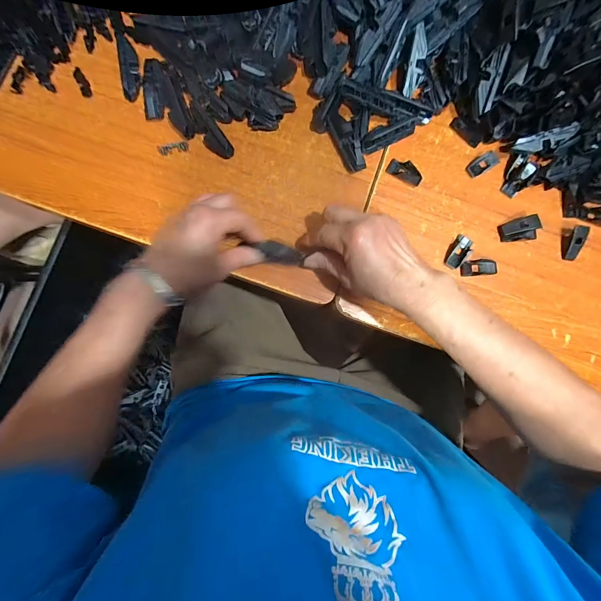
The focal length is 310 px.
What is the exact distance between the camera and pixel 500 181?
1.270 ft

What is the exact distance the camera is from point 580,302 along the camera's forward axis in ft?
1.25

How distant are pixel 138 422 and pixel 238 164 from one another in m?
0.72

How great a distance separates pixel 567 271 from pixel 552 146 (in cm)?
14.9

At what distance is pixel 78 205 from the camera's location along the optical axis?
371mm

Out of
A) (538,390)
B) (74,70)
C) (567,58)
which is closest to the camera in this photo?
(538,390)

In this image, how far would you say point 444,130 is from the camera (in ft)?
1.28

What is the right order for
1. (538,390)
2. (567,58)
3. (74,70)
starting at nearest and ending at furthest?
1. (538,390)
2. (567,58)
3. (74,70)

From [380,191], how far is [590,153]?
0.25 m

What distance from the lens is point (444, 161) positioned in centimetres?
38.7

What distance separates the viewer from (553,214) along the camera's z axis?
1.275 feet

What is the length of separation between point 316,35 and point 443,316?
1.136 ft

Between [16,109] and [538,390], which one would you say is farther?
[16,109]

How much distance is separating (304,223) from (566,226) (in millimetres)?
322

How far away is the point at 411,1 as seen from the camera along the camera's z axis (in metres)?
0.35

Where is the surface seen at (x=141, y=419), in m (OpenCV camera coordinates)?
(-0.402, 0.301, 0.796)

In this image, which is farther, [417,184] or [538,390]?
[417,184]

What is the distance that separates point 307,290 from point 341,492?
207mm

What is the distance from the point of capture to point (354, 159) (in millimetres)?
366

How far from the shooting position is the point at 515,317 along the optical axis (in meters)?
0.37

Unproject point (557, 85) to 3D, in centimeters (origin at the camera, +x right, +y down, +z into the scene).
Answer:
(28.5, -23.8, 34.7)

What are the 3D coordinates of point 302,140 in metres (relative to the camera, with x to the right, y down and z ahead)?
(0.002, -0.195, 0.383)

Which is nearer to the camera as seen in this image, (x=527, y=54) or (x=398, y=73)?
(x=527, y=54)
